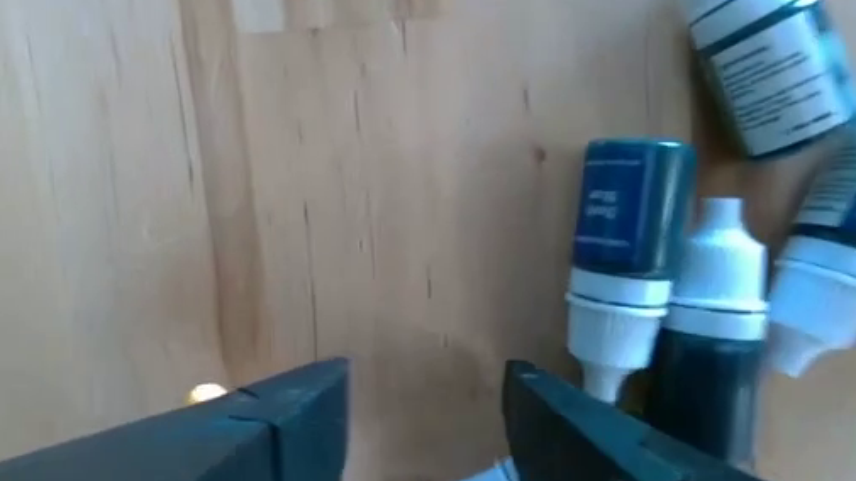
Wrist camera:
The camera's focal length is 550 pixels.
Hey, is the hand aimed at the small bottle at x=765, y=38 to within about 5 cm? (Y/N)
N
